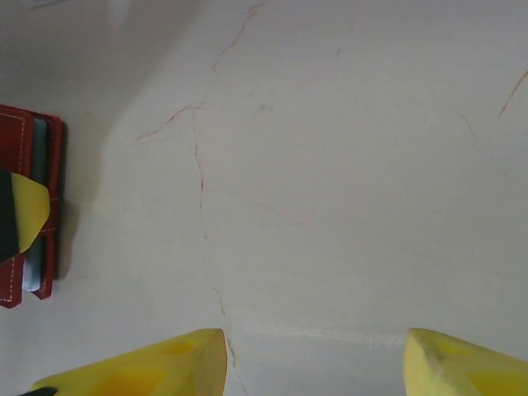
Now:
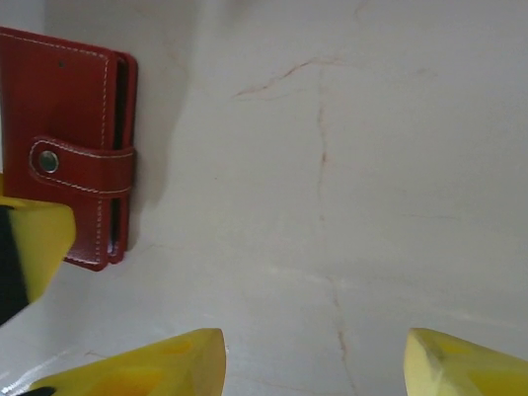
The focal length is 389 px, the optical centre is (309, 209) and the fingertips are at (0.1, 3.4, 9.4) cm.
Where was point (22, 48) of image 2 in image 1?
out of view
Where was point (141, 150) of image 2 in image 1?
[66, 196]
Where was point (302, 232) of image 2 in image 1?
[192, 250]
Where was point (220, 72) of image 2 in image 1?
[123, 123]
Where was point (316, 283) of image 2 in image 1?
[206, 295]
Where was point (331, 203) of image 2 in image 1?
[211, 223]
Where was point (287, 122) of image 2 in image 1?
[173, 158]
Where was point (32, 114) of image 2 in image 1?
out of view
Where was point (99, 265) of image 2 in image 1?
[11, 302]
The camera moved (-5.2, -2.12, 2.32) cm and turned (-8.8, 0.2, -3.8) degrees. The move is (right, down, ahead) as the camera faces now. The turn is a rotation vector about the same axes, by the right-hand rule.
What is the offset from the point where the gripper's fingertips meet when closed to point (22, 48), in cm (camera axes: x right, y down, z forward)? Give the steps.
Same point in image 1: out of view, so can't triangulate
Estimated depth ≈ 16.6 cm
Right of the camera ≈ -12.4 cm
Down from the camera ≈ -6.9 cm
From the fingertips = (right, down, depth) − fingertips = (-12.4, -6.9, 16.6) − (0.1, 3.4, 9.4) = (-12.5, -10.3, 7.2) cm
Between the fingers? no
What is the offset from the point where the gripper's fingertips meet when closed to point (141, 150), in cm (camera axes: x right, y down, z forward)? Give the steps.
Same point in image 1: (66, 196)
Lens distortion: small
Without the rotation = (66, 196) rotated by (8.8, -0.2, 3.8) degrees = (63, 119)
Parallax in x = 63 − 141 = -78 px
Pixels from centre = 63 − 309 = -246 px
Depth = (focal length × move right − pixels from centre × move ahead) / parallax = (389 × (-5.2) − (-246) × 2.32) / (-78) = (-2022.8 − (-570.72)) / (-78) = -1452.08 / (-78) = 18.6 cm
Right of the camera = (x − centre x) × depth / focal length = (141 − 309) × 18.6 / 389 = -8.0 cm
Down from the camera = (y − centre y) × depth / focal length = (150 − 209) × 18.6 / 389 = -2.8 cm
From the fingertips = (right, down, depth) − fingertips = (-8.0, -2.8, 18.6) − (0.1, 3.4, 9.4) = (-8.1, -6.2, 9.2) cm
Between the fingers? no
